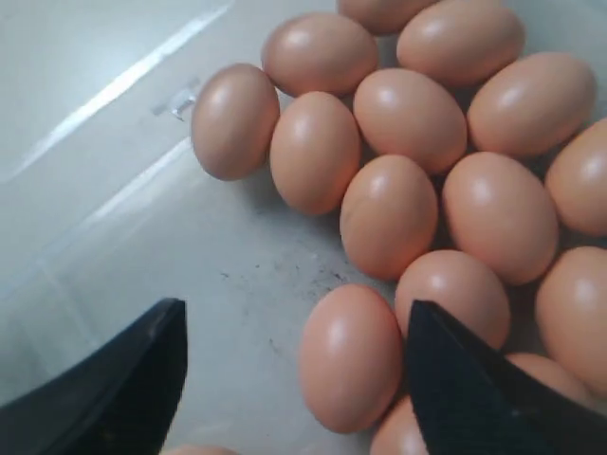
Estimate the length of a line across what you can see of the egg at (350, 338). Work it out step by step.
True span ≈ 5.5 cm
Endpoints: (350, 284), (350, 431)
Span in pixels = 431 − 284 = 147 px
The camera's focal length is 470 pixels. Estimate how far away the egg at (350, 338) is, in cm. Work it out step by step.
Depth = focal length × true span / span in pixels = 470 × 5.5 / 147 = 17.6 cm
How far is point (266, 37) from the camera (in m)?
0.276
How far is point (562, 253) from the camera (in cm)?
19.0
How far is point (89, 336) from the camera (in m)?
0.245
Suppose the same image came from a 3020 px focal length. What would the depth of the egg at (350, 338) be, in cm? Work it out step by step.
Depth = focal length × true span / span in pixels = 3020 × 5.5 / 147 = 113.0 cm
